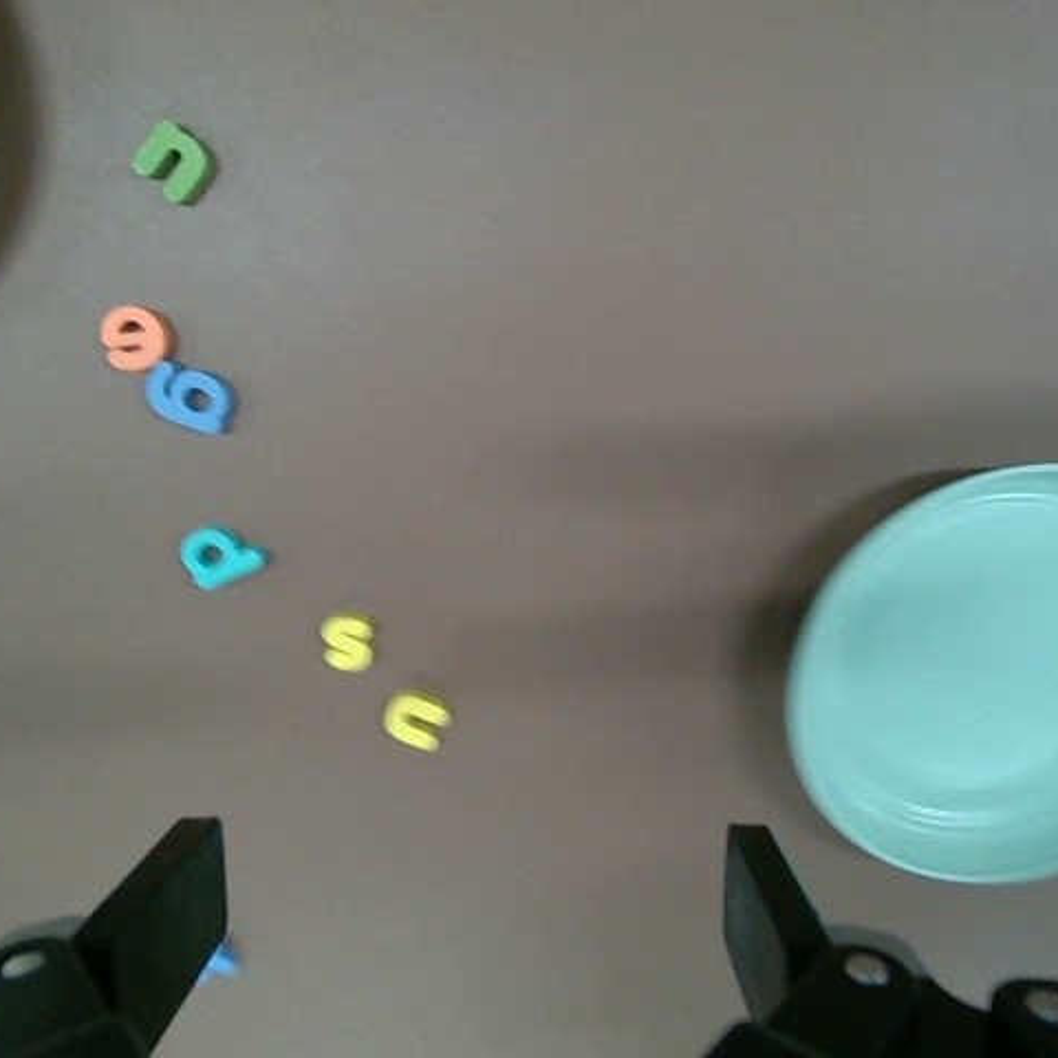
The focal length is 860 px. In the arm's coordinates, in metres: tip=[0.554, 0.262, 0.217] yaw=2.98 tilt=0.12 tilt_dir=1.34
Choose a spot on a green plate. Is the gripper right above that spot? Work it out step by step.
Green plate: pixel (1015, 666)
Going straight down, the gripper lands at: (512, 550)
Gap right in the image ≈ 0.228 m
Gap up in the image ≈ -0.058 m
Image right, in the arm's axes = (cos(yaw), sin(yaw)) = (cos(2.98), sin(2.98)) = (-0.987, 0.161)
Image up, in the arm's axes = (-sin(yaw), cos(yaw)) = (-0.161, -0.987)
Move = gap right × image right + gap up × image up = 0.228 × (-0.987, 0.161) + (-0.058) × (-0.161, -0.987) = (-0.216, 0.094) m
New position = tip + move = (0.554, 0.262) + (-0.216, 0.094) = (0.338, 0.356) m
Length of the move = √((-0.216)² + 0.094²) = 0.236 m
Lined up (within 0.02 m)? 0.236 ≥ 0.02, so no
